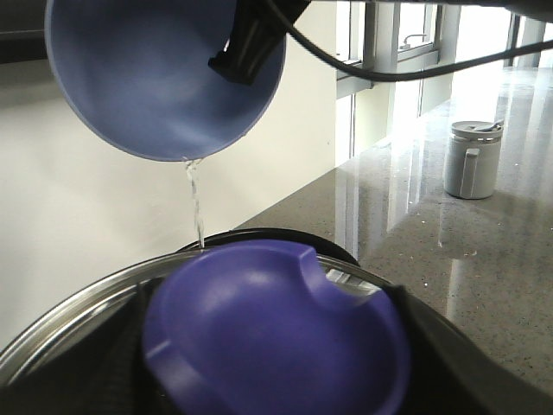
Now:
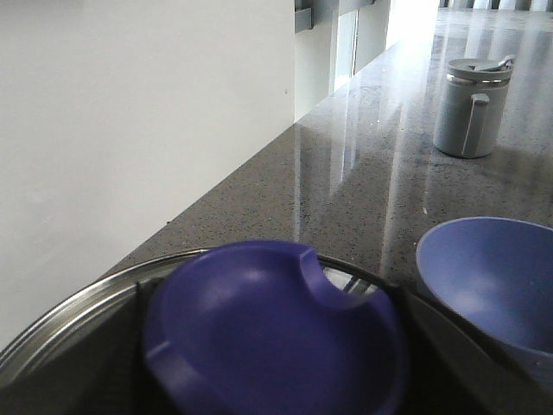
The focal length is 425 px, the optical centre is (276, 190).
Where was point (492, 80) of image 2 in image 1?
[485, 138]
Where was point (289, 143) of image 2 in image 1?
[327, 182]
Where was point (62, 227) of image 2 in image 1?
[165, 222]
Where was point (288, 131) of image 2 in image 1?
[328, 174]
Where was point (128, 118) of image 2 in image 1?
[208, 159]
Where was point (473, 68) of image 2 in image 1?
[472, 129]
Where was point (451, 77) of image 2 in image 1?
[453, 135]
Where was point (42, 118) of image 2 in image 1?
hidden
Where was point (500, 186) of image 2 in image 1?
[486, 220]
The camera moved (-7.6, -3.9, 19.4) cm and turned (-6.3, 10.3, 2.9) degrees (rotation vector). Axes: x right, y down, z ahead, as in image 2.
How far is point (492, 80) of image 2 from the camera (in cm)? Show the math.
Same point in image 1: (485, 138)
Lens distortion: small
Corrected for the turn = (485, 138) rotated by (6.3, -10.3, -2.9) degrees = (396, 87)
Shift in x = 396 − 492 = -96 px
Pixels from centre = 396 − 276 = 120 px
Depth = (focal length × move right − pixels from centre × move ahead) ÷ shift = (425 × (-7.6) − 120 × 19.4) ÷ (-96) = (-3230 − 2328) ÷ (-96) = -5558 ÷ (-96) = 57.9 cm
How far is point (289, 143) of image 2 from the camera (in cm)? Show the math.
Same point in image 1: (327, 182)
Lens distortion: small
Corrected for the turn = (327, 182) rotated by (6.3, -10.3, -2.9) degrees = (249, 134)
Shift in x = 249 − 289 = -40 px
Pixels from centre = 249 − 276 = -27 px
Depth = (focal length × move right − pixels from centre × move ahead) ÷ shift = (425 × (-7.6) − (-27) × 19.4) ÷ (-40) = (-3230 − (-523.8)) ÷ (-40) = -2706.2 ÷ (-40) = 67.7 cm
